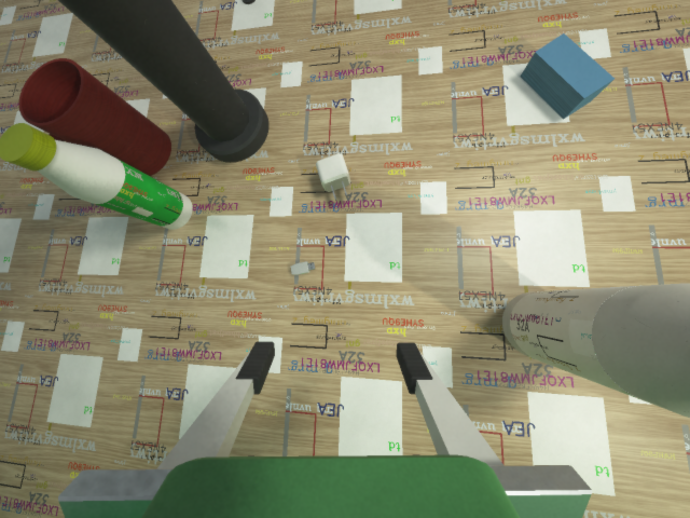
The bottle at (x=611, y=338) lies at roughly 12.7 centimetres from the camera.
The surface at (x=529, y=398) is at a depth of 22.7 centimetres.
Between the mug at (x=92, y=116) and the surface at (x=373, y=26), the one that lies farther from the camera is the surface at (x=373, y=26).
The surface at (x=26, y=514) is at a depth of 27.7 centimetres.
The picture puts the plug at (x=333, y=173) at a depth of 26.2 centimetres.
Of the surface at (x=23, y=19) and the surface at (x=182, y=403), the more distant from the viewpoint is the surface at (x=23, y=19).
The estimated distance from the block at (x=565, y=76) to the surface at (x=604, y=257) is 18.0 centimetres.
